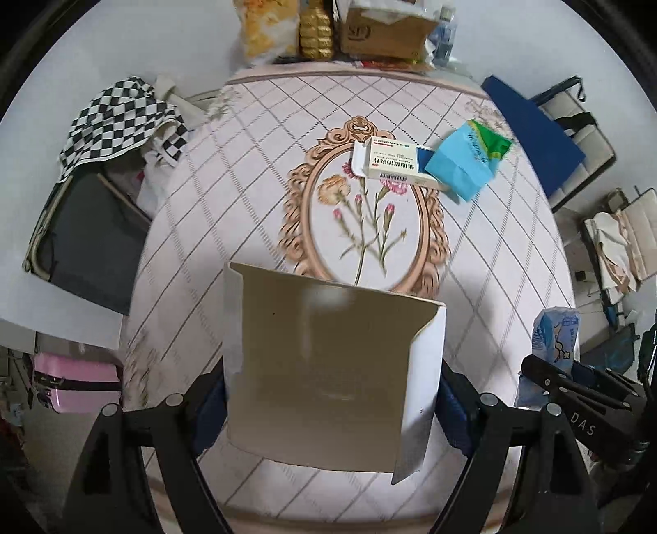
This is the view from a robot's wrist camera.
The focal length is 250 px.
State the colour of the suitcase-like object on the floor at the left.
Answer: It is pink with a black band.
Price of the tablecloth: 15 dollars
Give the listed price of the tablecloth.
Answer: 15 dollars
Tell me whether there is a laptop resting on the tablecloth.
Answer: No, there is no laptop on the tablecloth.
whats closer to the camera the point at (350, 451) or the point at (337, 124)
Use a full sentence.
Answer: In the comparison between the point at (350, 451) and the point at (337, 124), the closer to the camera is the point at (350, 451).
Please tell me the depth of the round table at pixel (246, 164) as seen from the camera. Measure in millimetres. Use a full sentence.
Answer: The depth of the round table at pixel (246, 164) is 354 millimetres.
please estimate depth for the opened carton at pixel (328, 362)
Measure in millimetres. Use a full sentence.
Answer: Measured from the camera, the opened carton at pixel (328, 362) is 83 millimetres away.
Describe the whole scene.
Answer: A table with a patterned, floral cloth holds a large open cardboard box, a small white box and a few packets, with more items at the far end. Black robotic arms or grippers reach in from the bottom edge. Chairs stand around the table, one with a checkered cloth draped over it.
Please tell me the depth of the white medicine box at pixel (393, 164) as seen from the camera. Measure in millimetres. Use a full sentence.
Answer: Measured from the camera, the white medicine box at pixel (393, 164) is 334 millimetres away.
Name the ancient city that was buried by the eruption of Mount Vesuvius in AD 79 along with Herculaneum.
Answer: Pompeii was buried along with Herculaneum.
